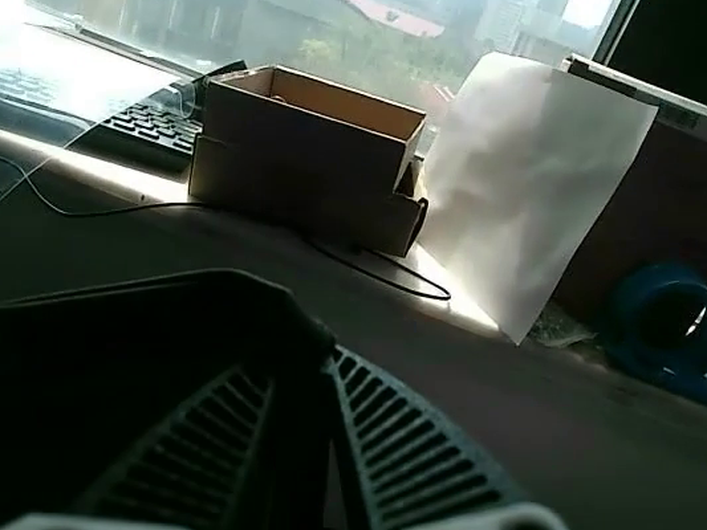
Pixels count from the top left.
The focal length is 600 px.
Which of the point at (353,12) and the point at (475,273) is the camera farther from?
The more distant is the point at (353,12).
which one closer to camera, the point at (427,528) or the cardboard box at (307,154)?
It's the point at (427,528).
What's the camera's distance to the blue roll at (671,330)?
Around 0.533 metres.
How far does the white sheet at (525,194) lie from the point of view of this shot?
I'd say 0.479 metres.
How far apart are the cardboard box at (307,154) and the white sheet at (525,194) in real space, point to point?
Approximately 0.179 metres.
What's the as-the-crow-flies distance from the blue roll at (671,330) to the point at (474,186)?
It comes to 0.210 metres.
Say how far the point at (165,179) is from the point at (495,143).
That's roughly 0.291 metres.
